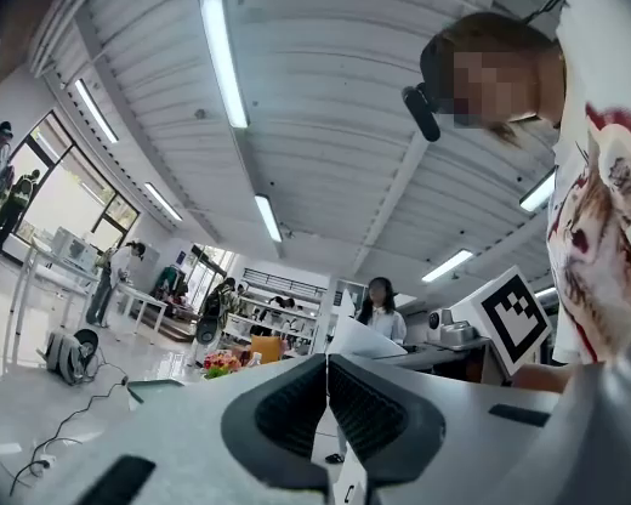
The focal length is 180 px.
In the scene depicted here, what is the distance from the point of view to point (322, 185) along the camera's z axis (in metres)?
2.495

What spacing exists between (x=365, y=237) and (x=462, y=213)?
1.666 meters

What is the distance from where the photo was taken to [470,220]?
83.95 inches

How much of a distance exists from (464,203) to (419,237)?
3.203ft

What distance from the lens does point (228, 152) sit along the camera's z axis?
7.600 ft

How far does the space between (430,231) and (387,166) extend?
4.436ft

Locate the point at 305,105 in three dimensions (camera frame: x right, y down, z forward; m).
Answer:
(-0.118, -1.477, 1.576)

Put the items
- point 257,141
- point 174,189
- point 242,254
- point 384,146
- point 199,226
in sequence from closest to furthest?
point 384,146, point 257,141, point 174,189, point 199,226, point 242,254

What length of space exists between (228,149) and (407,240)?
315.5 centimetres

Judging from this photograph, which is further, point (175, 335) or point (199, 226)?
point (199, 226)

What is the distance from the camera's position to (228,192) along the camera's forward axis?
3.136 metres

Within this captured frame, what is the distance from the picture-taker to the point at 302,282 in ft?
17.131

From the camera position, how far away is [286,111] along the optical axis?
167.2cm

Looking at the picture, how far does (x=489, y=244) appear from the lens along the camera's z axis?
234.8cm

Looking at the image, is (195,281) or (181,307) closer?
(181,307)

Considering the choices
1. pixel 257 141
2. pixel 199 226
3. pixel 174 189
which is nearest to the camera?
pixel 257 141

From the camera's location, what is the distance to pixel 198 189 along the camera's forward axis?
3237 mm

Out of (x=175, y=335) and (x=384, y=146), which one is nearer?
(x=384, y=146)

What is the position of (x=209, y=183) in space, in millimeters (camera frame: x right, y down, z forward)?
(-1930, -1263, 3022)

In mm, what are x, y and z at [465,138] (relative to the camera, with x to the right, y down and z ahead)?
(1449, -1155, 1333)

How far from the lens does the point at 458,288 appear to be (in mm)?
3890

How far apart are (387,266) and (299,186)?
8.686 ft

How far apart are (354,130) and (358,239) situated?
206.2 cm
